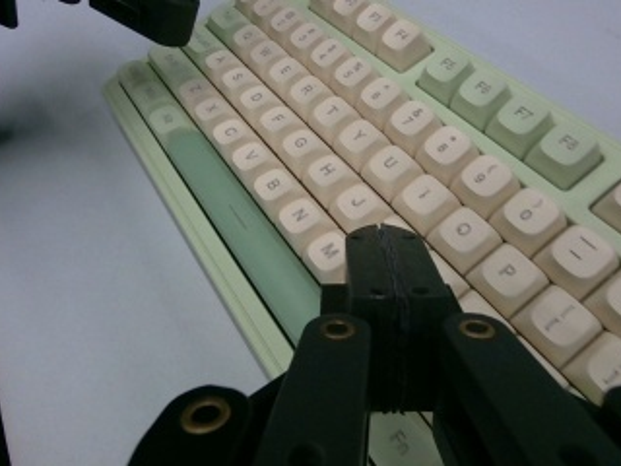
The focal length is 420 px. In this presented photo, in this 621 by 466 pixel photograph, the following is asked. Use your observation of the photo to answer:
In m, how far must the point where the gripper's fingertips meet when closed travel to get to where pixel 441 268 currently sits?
0.03

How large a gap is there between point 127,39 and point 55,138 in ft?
0.30

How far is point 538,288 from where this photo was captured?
120 millimetres

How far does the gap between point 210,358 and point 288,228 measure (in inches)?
2.34

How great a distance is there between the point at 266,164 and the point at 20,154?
6.83 inches

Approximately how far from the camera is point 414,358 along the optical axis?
0.234 feet

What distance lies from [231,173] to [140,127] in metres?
0.06

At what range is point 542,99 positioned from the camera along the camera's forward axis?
15.5cm

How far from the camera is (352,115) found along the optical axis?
17.1 cm

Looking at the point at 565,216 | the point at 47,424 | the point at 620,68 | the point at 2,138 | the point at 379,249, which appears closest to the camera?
the point at 379,249

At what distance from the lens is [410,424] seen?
109 mm

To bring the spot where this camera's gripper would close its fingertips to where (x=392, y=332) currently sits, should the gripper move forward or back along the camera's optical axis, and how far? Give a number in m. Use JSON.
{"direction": "back", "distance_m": 0.040}

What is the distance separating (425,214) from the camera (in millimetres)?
140

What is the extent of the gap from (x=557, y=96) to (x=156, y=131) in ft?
0.62

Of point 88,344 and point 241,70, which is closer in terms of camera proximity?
point 88,344

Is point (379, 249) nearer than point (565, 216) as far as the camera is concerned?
Yes

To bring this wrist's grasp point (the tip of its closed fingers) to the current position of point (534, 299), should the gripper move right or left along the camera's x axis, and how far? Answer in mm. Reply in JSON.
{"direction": "right", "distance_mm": 49}

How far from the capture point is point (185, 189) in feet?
0.59

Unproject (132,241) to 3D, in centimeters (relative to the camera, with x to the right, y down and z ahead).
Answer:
(-8.2, 0.4, 20.3)

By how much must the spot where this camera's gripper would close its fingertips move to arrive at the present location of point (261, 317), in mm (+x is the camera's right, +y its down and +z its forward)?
(-34, 22, 32)

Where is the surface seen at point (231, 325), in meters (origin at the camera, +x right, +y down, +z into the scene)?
(-0.031, 0.036, 0.170)

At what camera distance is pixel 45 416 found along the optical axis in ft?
0.55

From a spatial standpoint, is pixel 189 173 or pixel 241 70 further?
pixel 241 70

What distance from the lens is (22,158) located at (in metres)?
0.25

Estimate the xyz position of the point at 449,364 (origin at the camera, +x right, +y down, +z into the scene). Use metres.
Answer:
(0.021, 0.020, 0.062)

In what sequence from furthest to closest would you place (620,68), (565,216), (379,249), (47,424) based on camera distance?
(620,68), (47,424), (565,216), (379,249)

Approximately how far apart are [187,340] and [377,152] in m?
0.10
